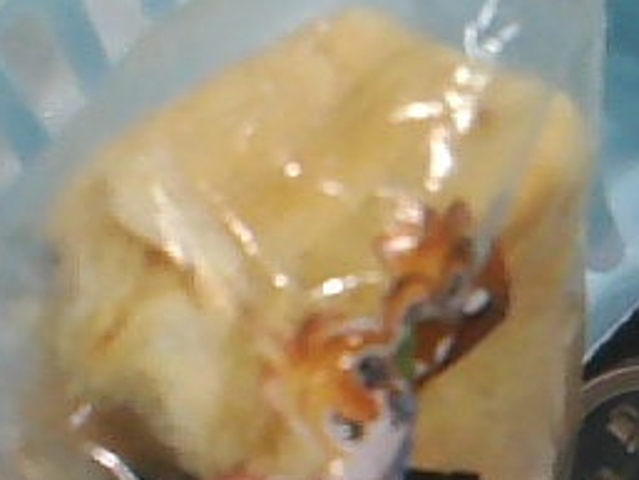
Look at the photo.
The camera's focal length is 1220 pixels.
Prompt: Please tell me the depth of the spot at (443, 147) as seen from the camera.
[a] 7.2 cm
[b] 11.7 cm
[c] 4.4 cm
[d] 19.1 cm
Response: b

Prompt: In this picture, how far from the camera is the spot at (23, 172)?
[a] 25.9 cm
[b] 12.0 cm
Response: a

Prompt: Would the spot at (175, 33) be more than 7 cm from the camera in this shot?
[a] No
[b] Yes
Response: b

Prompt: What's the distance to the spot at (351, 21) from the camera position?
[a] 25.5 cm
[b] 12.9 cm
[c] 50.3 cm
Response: b

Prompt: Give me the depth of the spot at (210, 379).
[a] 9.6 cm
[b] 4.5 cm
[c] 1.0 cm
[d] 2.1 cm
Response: a

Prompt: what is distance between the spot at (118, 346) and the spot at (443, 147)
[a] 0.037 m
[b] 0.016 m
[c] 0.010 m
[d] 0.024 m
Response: a

